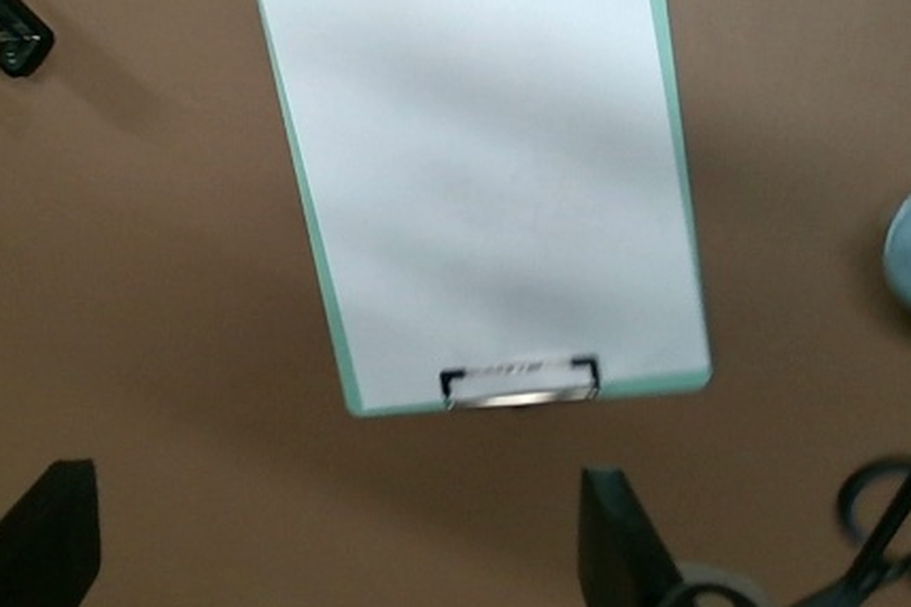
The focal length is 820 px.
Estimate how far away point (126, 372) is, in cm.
55.5
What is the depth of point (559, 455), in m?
0.508
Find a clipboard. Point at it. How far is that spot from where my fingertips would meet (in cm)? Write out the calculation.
Where the fingertips would meet: at (346, 487), depth ≈ 16.4 cm
Clipboard: at (468, 20), depth ≈ 45.6 cm
Forward = object depth − fingertip depth = 45.6 − 16.4 = 29.2 cm
Right of the fingertips ≈ 4.8 cm
Down from the fingertips ≈ -15.3 cm
Straight-line distance = √(forward² + right² + down²) = √(29.2² + 4.8² + (-15.3)²) = 33.3 cm
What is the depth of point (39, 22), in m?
0.503
